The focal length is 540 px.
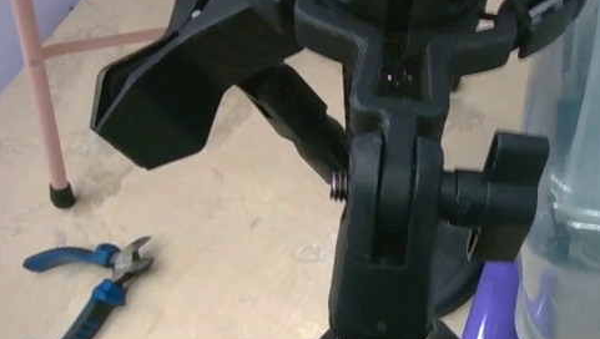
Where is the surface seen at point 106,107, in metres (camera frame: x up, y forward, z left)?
(0.020, 0.190, 0.061)

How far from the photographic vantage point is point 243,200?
0.463 metres

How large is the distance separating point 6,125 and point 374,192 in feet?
2.345

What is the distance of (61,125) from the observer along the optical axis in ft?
2.143

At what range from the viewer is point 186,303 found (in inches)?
17.29

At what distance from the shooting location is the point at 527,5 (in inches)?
4.68

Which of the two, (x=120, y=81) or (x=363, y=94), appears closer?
(x=363, y=94)

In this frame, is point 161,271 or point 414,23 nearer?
point 414,23

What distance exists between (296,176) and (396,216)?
35.7 cm

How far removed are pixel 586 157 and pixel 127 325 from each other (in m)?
0.416

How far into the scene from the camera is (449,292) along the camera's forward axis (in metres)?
0.321

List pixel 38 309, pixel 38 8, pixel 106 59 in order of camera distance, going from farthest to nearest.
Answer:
1. pixel 38 8
2. pixel 106 59
3. pixel 38 309

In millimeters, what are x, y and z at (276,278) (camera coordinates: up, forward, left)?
(-81, 409, 16)

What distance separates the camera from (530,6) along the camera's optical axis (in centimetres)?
11.9

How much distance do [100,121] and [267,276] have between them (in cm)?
24.7

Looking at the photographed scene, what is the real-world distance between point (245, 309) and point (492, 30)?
0.332 metres

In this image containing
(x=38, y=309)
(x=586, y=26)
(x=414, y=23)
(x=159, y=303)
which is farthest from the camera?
(x=38, y=309)

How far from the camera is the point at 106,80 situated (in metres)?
0.191

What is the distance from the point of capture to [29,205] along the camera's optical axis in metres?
0.607

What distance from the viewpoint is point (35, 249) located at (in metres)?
0.566

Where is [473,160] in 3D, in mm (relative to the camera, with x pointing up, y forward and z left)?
(7, 371, -123)

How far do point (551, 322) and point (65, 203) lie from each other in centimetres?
49.6

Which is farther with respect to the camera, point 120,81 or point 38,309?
point 38,309
